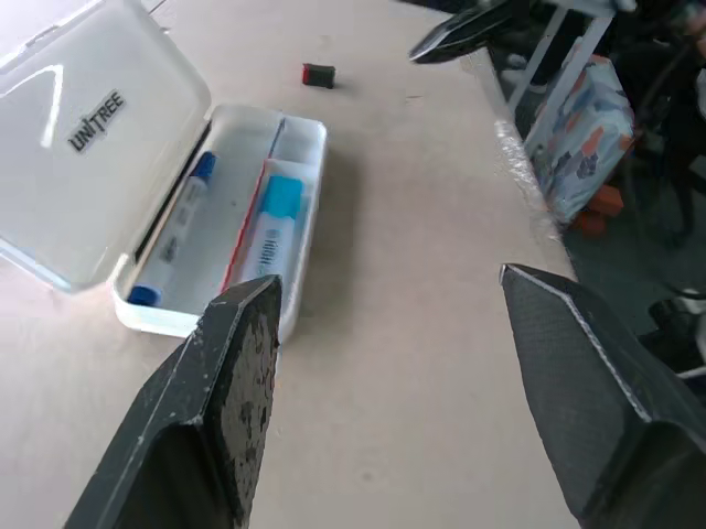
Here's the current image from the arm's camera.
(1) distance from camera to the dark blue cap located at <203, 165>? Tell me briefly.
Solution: The distance between the lens and the dark blue cap located at <203, 165> is 26.5 cm.
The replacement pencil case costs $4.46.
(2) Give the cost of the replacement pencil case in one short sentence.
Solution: The replacement pencil case costs $4.46.
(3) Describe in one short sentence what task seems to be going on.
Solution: A gripper seems to be putting items into or taking them out of an open plastic case on a table.
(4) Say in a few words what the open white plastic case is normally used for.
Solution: Storing pens and stationery
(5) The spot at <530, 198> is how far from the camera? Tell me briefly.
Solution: The distance from the camera to the spot at <530, 198> is 33.3 cm.
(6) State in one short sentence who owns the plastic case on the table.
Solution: I can't tell from the photo who owns the plastic case.
